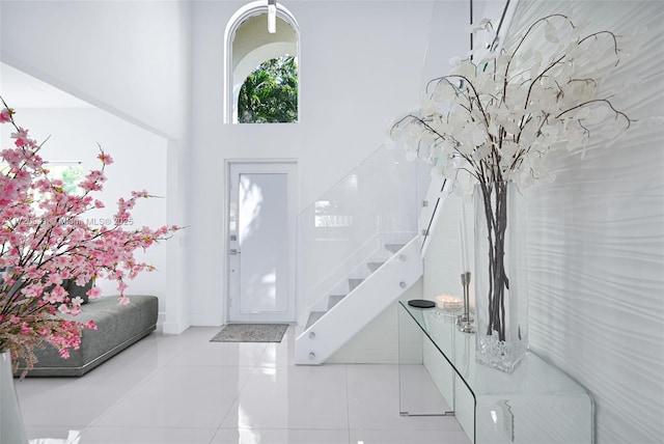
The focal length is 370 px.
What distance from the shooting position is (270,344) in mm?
4043

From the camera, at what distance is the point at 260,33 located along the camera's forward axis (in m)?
5.32

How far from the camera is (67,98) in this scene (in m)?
4.65

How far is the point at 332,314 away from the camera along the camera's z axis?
334 centimetres

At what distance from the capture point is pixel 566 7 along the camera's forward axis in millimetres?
1281

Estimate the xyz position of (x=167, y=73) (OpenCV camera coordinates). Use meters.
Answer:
(-1.91, -1.73, 4.29)

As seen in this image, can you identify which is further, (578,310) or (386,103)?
(386,103)

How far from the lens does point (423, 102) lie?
122 centimetres

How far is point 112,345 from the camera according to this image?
356cm

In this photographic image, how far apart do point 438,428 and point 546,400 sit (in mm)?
1417

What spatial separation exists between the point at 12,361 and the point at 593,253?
1.71 metres

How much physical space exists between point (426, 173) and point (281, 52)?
10.5ft

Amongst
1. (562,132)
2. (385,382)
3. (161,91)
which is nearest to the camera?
(562,132)

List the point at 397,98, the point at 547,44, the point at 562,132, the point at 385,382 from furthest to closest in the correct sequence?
the point at 397,98, the point at 385,382, the point at 547,44, the point at 562,132

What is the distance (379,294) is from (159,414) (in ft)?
6.24

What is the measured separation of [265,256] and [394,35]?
3.44 metres

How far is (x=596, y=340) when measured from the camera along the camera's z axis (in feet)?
3.60

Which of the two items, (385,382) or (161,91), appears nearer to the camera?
(385,382)

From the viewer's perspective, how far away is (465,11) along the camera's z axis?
2.30 m

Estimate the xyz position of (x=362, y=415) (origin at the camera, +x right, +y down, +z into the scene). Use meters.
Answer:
(0.20, 1.29, 2.47)

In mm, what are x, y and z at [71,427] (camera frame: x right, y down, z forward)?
(-1643, 1297, 2330)

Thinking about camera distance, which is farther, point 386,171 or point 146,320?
point 146,320

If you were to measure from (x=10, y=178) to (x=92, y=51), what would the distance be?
8.96 ft
